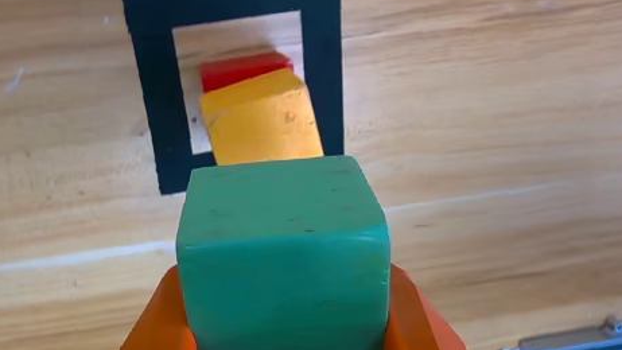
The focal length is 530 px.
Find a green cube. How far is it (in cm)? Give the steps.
Pixel: (284, 273)
Opposite edges: (181, 286), (391, 270)
Span in pixels = sqrt((391 - 181)^2 + (286 - 270)^2) = 211 px
Real span: about 4.2 cm
Distance = focal length * real span / span in pixels = 530 * 4.2 / 211 = 10.5 cm
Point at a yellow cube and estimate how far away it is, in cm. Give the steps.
Pixel: (264, 125)
Opposite edges: (209, 135), (313, 109)
Span in pixels = sqrt((313 - 209)^2 + (135 - 109)^2) = 107 px
Real span: about 4.0 cm
Distance = focal length * real span / span in pixels = 530 * 4.0 / 107 = 19.8 cm
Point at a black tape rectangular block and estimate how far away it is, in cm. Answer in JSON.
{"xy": [150, 85], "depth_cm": 26.2}
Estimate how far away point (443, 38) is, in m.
0.268
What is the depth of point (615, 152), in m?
0.308
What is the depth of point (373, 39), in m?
0.265
